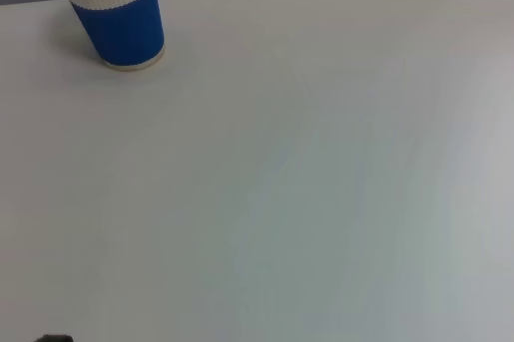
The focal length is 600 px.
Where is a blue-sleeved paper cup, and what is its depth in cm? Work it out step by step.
Pixel: (120, 29)
Edges: (86, 32), (163, 32)
Size in the image = 163 - 86 = 77 px
Physical size ≈ 6.0 cm
Distance from the camera = focal length * physical size / size in the image = 600 * 6.0 / 77 = 46.8 cm
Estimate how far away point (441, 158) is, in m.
0.434
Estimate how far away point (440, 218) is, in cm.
40.0
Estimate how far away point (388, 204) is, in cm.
40.9
